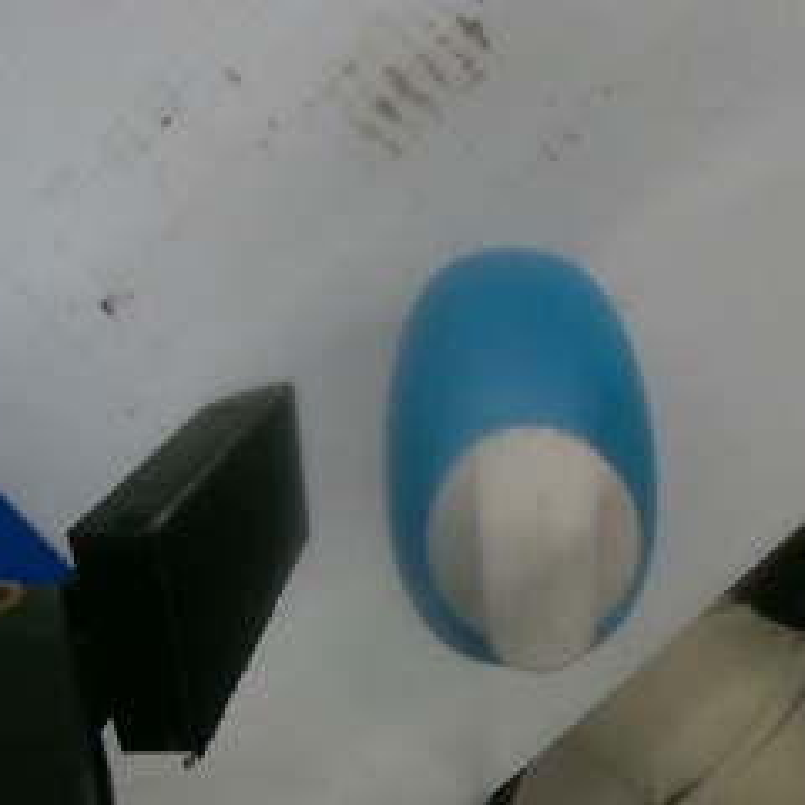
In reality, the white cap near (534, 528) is 3.2 cm wide.
